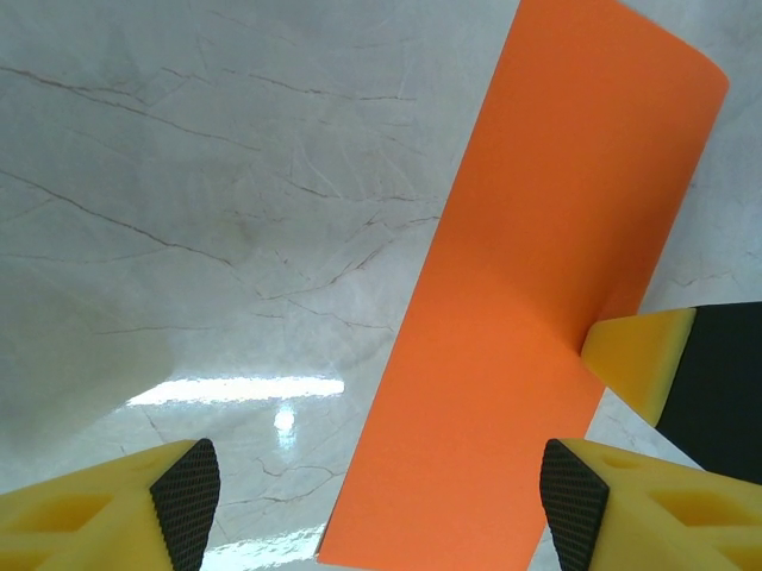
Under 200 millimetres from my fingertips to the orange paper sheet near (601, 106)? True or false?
True.

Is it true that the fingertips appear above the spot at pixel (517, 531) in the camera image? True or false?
True.

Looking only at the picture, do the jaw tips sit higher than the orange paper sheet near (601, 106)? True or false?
False.

